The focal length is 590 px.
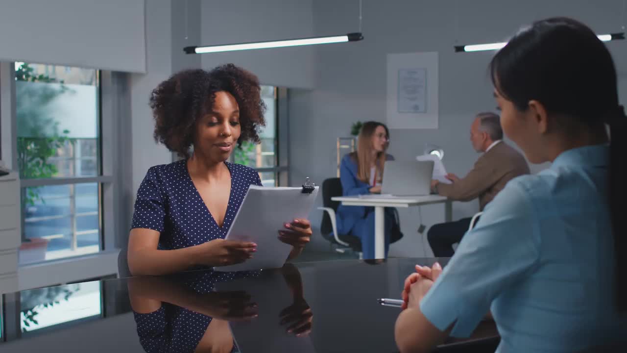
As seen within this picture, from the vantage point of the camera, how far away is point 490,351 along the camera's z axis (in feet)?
4.08

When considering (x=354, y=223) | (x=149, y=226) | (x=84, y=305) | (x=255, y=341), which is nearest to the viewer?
(x=255, y=341)

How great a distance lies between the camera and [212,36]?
665cm

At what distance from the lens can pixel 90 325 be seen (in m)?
1.35

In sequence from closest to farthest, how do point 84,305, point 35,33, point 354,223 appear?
point 84,305 → point 35,33 → point 354,223

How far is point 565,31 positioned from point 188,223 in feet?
5.01

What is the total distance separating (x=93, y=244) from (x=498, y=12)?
5.14 metres

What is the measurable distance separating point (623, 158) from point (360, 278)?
44.5 inches

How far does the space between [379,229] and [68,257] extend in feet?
9.64

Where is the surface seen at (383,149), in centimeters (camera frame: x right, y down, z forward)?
(74, -29, 626)

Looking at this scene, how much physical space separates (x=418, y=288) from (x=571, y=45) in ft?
1.92

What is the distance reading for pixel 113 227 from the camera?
19.5ft

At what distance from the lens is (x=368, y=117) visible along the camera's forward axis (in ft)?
25.3

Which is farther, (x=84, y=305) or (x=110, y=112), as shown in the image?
(x=110, y=112)

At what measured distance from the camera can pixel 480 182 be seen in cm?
510

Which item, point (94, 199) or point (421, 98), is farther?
point (421, 98)

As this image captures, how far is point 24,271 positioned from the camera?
5066 millimetres

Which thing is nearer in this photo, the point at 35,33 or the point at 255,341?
the point at 255,341

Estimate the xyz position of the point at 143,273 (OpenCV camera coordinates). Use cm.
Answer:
(-55, 31, 193)

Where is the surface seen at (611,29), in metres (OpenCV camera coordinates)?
(3.17, -1.57, 6.31)

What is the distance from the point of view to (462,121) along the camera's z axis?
7.07 metres

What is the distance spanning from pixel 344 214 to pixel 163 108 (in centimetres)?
375

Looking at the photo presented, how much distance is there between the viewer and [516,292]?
2.79 ft
